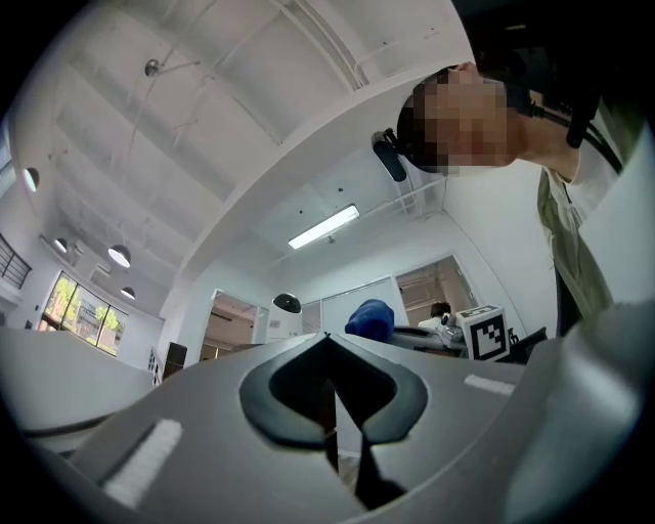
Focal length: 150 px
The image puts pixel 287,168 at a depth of 80 cm.
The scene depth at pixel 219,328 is 449 cm.
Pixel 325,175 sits 230 cm from the camera.
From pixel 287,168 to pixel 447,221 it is 256 cm.
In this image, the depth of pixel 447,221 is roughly 211 cm.
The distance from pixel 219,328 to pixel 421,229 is 644 cm.
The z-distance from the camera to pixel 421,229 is 237 cm.
